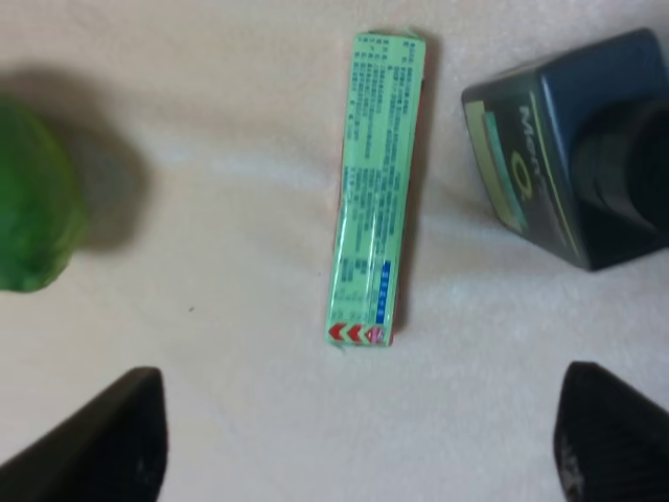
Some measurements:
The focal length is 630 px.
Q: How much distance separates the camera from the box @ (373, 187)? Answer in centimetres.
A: 25.5
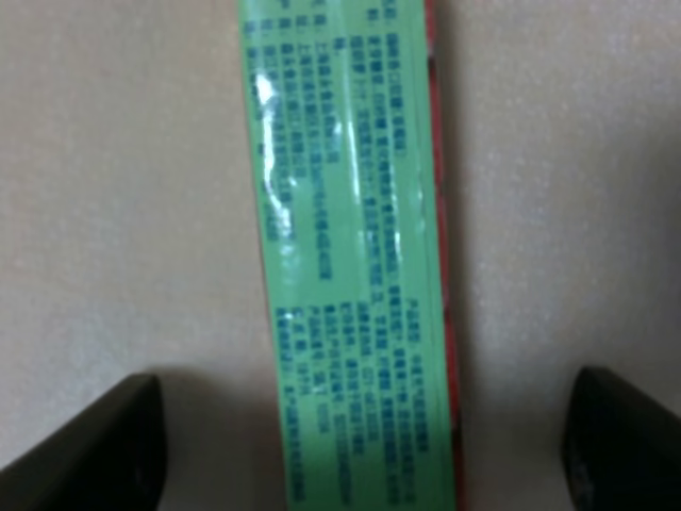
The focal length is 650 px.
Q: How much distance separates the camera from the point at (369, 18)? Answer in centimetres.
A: 10.0
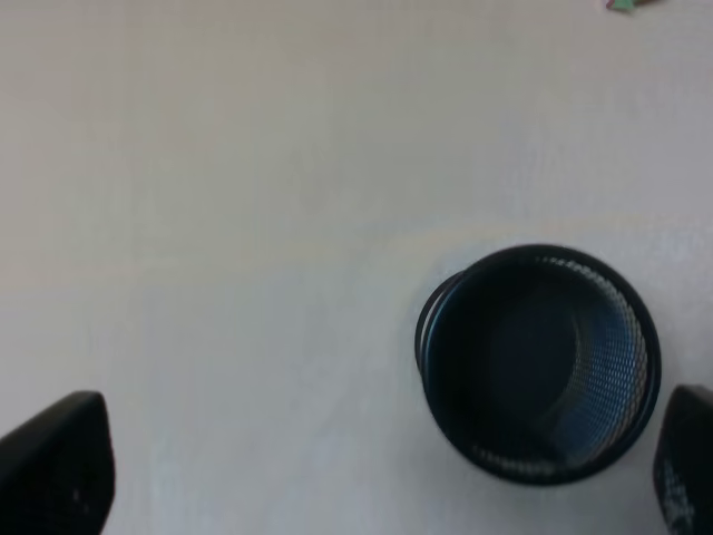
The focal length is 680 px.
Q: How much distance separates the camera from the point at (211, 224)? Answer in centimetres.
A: 36.2
